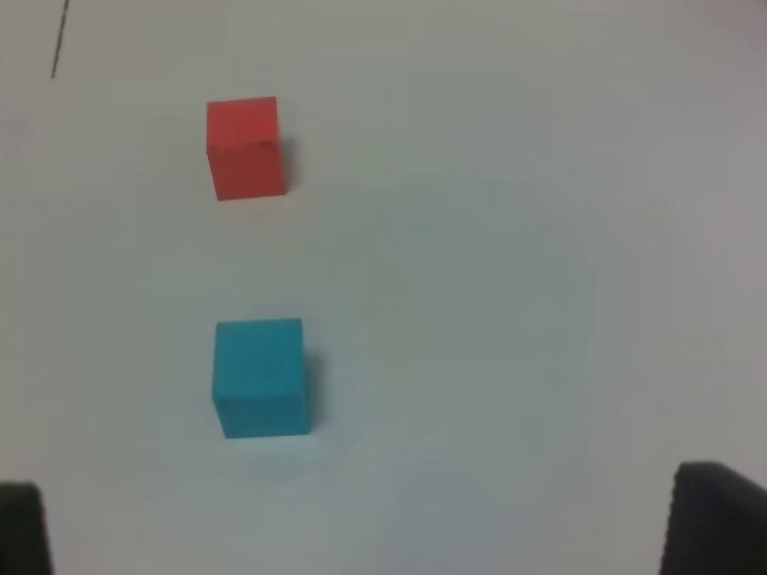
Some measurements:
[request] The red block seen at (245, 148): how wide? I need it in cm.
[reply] 4.0 centimetres wide.
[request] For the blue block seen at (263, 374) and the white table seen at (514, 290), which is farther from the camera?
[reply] That would be the white table.
